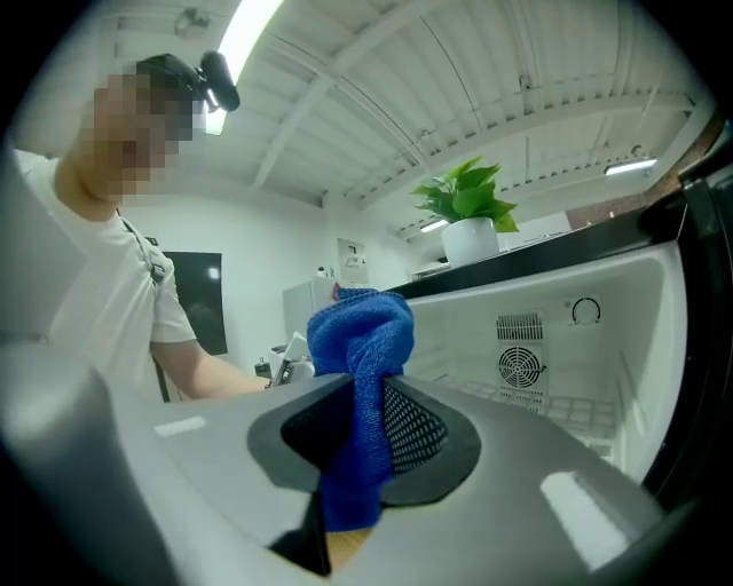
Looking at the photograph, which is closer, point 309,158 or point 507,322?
point 507,322

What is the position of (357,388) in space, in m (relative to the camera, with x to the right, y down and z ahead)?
(-0.007, 0.063, 0.100)

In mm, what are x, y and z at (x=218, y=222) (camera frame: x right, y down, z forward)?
(-1488, -655, 1318)

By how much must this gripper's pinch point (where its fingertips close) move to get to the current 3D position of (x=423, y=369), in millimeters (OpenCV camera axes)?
(129, 128, 255)

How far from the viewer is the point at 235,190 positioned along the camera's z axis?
4.828 ft

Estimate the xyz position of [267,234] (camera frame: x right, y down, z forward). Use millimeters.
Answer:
(-1119, -605, 1691)

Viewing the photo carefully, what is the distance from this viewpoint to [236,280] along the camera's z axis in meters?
1.40

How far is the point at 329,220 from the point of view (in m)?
2.25

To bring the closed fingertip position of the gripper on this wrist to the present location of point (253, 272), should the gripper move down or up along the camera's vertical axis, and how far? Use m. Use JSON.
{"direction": "up", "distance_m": 0.214}

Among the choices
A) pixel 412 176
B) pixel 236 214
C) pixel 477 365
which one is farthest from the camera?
pixel 412 176

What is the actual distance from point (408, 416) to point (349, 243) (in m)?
2.46

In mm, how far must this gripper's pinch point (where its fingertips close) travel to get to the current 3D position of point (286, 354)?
139

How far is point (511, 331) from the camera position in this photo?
0.27m

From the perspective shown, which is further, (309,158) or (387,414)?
(309,158)

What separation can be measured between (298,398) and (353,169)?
99.25 inches

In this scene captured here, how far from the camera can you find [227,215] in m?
1.39

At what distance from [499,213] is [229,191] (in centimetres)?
229.4

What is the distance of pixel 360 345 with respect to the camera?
108 mm

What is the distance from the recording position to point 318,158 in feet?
5.58

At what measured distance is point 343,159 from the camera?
5.880ft

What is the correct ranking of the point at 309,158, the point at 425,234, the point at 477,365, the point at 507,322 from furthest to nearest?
the point at 425,234 > the point at 309,158 > the point at 477,365 > the point at 507,322

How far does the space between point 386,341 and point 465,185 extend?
25.5 cm

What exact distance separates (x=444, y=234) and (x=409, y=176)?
232.7 centimetres

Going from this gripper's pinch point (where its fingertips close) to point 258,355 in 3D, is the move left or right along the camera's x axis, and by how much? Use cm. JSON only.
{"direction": "left", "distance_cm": 105.2}

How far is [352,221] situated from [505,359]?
102.54 inches

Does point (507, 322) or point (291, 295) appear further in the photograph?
point (291, 295)

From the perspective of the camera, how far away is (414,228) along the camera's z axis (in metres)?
3.56
